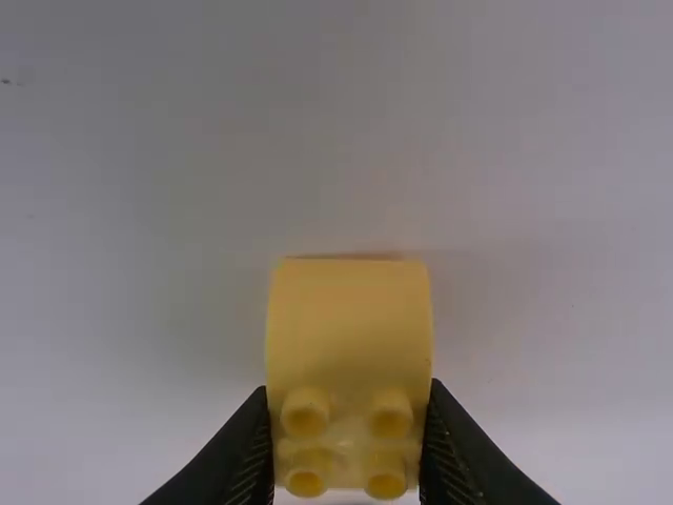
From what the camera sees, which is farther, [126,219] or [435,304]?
[435,304]

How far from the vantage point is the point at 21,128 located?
0.229 feet

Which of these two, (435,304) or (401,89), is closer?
(401,89)

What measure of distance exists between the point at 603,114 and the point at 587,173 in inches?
0.49

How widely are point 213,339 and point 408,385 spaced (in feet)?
0.16

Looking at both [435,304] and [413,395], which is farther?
[435,304]

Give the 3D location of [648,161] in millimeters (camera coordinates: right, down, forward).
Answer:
(67, -21, 90)

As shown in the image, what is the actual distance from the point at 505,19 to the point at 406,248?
0.156ft

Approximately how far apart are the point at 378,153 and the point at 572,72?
0.132 ft

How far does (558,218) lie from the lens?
0.10m

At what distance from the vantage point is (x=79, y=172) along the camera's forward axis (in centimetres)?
7.5

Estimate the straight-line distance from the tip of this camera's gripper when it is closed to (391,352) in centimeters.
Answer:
2.4

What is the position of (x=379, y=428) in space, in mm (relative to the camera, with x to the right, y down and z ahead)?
(6, 33, 79)

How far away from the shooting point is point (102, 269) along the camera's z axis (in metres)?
0.09

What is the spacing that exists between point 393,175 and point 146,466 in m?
0.11

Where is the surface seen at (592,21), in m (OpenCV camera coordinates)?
(0.045, -0.043, 0.074)

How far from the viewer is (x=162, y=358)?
0.10m

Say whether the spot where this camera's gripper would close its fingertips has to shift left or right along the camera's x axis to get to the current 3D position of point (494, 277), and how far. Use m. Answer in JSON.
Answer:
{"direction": "right", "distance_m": 0.036}

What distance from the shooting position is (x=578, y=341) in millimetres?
116

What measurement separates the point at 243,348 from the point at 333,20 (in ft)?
0.24

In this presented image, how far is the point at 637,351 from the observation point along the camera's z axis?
0.12 metres

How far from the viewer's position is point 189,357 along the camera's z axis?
0.10 m

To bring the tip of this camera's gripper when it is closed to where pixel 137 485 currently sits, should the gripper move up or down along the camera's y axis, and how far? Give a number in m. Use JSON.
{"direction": "down", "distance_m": 0.034}

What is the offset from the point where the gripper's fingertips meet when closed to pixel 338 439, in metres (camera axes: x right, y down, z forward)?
(-0.002, 0.002, -0.012)

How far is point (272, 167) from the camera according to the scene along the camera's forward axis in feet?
0.26
